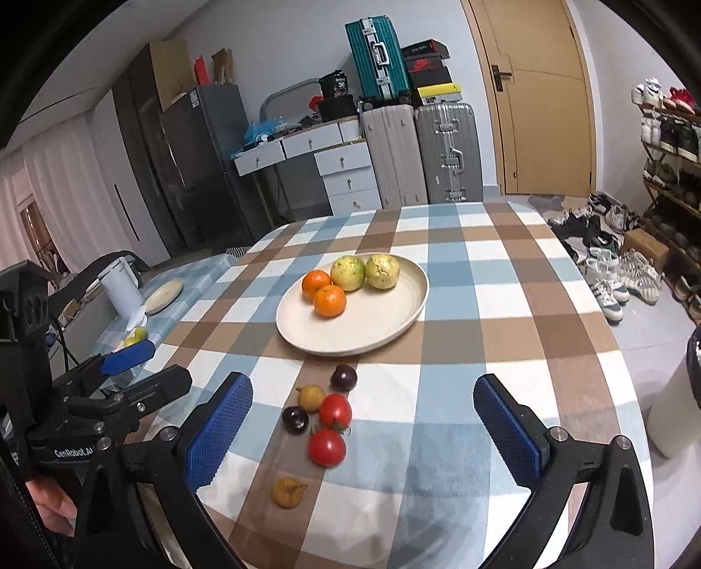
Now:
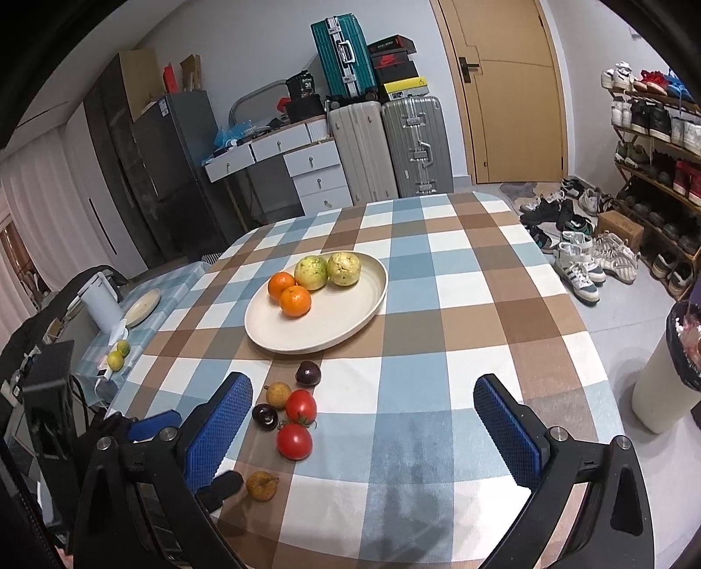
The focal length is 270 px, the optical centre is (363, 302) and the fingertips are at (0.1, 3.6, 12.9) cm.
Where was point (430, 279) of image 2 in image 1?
[469, 288]
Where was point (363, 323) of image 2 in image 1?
[403, 328]
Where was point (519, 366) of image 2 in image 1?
[556, 381]
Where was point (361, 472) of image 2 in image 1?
[395, 481]
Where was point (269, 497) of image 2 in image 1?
[295, 504]
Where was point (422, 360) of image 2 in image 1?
[461, 370]
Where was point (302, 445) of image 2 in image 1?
[334, 451]
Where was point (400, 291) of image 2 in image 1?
[439, 298]
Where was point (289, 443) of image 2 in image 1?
[321, 449]
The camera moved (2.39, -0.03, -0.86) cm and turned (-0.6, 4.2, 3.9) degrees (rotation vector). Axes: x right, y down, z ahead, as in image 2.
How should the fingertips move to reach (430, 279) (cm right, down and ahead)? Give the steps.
Same point in image 1: (469, 288)
Lens distortion: too large to triangulate
Estimated depth ≈ 36.8 cm
Right of the camera ≈ 9.4 cm
Down from the camera ≈ -3.1 cm
Offset = (right, down, depth) - fingertips = (9.4, -3.1, 36.8) - (0.1, 3.6, 12.9) = (9.3, -6.7, 23.9) cm
Would closing now pinch that exact spot? no
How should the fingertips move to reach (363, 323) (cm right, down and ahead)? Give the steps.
Same point in image 1: (403, 328)
Lens distortion: small
Without the rotation = (403, 328) rotated by (0.6, -4.2, -3.9) degrees = (385, 323)
Disparity in x = 385 - 363 = 22 px
Pixels from centre = 385 - 363 = 22 px
Depth = (focal length * move right - pixels from centre * move ahead) / disparity = (270 * 2.39 - 22 * (-0.86)) / 22 = (645.3 - (-18.92)) / 22 = 664.22 / 22 = 30.2 cm
Right of the camera = (x - centre x) * depth / focal length = (363 - 363) * 30.2 / 270 = 0.0 cm
Down from the camera = (y - centre y) * depth / focal length = (323 - 302) * 30.2 / 270 = 2.3 cm
Offset = (right, down, depth) - fingertips = (0.0, 2.3, 30.2) - (0.1, 3.6, 12.9) = (-0.1, -1.3, 17.3) cm
Would closing now pinch that exact spot? no
